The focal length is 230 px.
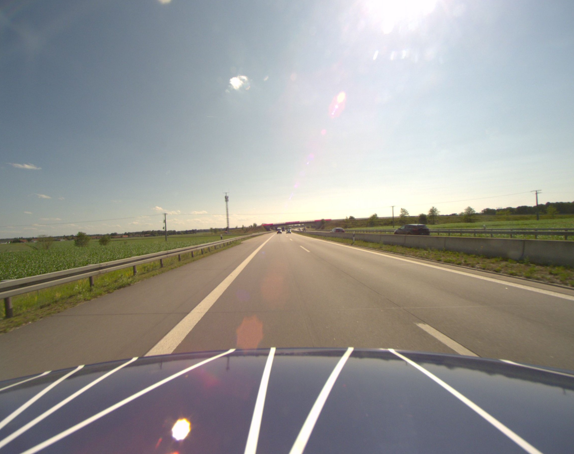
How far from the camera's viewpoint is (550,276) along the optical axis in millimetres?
6562

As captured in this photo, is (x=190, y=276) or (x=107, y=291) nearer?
(x=107, y=291)

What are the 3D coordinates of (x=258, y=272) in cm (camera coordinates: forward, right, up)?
(900, -116, -179)

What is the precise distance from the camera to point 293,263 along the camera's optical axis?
429 inches

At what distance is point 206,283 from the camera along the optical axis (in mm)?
7301

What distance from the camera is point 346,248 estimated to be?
18892mm

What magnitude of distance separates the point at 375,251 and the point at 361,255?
2.55 m

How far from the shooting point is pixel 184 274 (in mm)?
8776

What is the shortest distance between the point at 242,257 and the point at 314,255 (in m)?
4.47

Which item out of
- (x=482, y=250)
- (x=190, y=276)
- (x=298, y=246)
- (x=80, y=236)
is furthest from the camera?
(x=80, y=236)

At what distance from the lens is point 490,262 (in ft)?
29.1

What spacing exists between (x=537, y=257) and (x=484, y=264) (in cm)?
135

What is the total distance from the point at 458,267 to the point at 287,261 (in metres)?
7.04

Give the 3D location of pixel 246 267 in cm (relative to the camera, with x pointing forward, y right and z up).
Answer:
(1041, -190, -186)

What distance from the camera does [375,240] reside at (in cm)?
1974

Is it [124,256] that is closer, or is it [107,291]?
[107,291]

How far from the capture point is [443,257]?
1075cm

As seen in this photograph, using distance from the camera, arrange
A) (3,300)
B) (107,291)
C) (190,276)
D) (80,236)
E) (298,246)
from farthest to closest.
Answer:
(80,236) → (298,246) → (190,276) → (107,291) → (3,300)

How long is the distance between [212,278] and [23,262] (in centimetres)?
3679

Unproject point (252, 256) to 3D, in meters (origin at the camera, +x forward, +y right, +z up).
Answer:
(14.70, -2.29, -1.90)

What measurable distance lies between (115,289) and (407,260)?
479 inches

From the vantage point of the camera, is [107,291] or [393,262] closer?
[107,291]

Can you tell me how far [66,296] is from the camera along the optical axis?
13.4 meters
